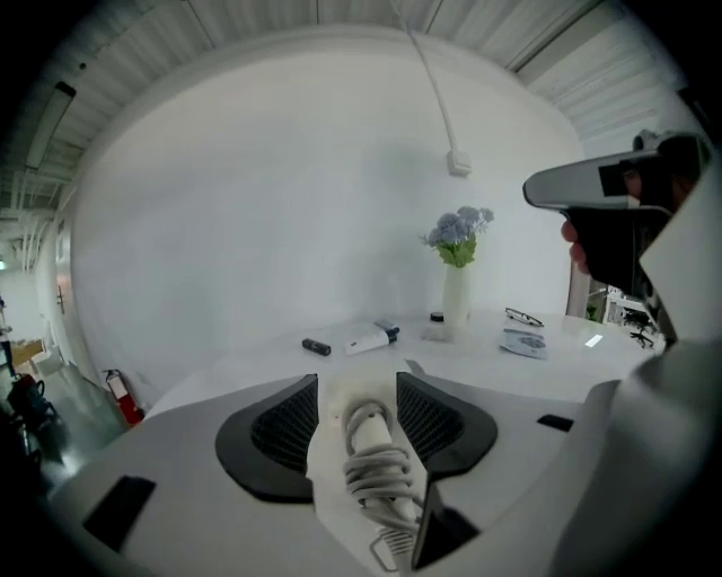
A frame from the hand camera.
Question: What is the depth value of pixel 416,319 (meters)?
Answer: About 0.542 m from the camera.

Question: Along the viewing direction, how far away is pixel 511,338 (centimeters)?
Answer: 34.0 cm or so.

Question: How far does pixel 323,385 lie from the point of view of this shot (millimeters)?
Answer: Estimated at 263 mm.

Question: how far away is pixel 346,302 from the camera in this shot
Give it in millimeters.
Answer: It's 557 mm away.

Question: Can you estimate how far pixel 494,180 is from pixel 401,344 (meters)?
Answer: The distance is about 0.786 m.

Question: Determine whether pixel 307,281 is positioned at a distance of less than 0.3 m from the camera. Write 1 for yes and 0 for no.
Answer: 0

